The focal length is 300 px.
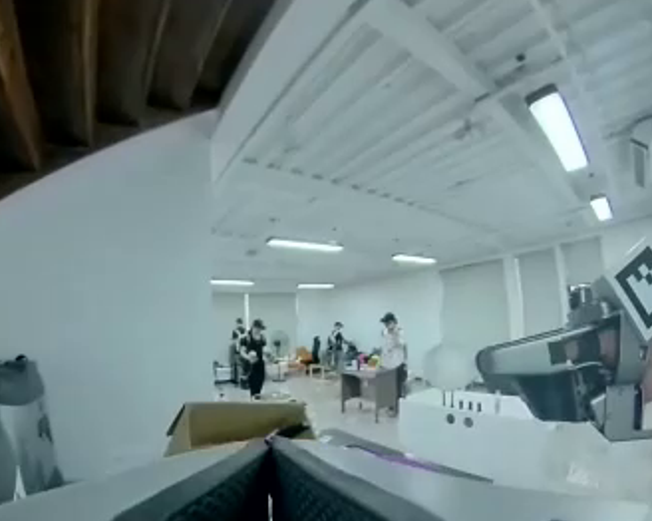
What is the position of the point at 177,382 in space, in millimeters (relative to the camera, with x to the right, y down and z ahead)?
(-703, 595, 1262)

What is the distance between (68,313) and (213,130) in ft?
4.260

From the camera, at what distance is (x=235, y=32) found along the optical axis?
4.013 ft

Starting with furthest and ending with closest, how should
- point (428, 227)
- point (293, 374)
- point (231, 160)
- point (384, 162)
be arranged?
point (293, 374) → point (428, 227) → point (384, 162) → point (231, 160)

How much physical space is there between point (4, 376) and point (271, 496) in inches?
40.15

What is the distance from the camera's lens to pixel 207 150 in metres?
1.618

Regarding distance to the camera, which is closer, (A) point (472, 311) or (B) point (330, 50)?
(B) point (330, 50)

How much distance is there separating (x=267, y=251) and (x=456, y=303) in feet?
13.021

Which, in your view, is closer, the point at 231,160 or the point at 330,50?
the point at 330,50

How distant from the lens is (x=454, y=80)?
4.978 ft

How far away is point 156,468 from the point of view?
6.7 centimetres

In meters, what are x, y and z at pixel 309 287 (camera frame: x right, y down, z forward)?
(-0.319, 0.522, 5.875)

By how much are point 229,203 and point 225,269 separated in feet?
6.437

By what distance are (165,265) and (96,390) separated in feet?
2.246

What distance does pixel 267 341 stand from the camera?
5.453 meters

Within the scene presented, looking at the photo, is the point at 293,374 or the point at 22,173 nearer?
the point at 22,173

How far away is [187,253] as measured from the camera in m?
1.432

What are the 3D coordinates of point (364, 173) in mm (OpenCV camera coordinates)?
(386, -837, 2948)

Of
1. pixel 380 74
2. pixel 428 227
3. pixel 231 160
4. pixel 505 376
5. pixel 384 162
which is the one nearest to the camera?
pixel 505 376

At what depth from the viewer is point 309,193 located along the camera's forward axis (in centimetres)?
294.1

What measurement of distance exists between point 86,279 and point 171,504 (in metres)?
1.434

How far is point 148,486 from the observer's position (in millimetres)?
56

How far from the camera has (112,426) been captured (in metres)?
0.998
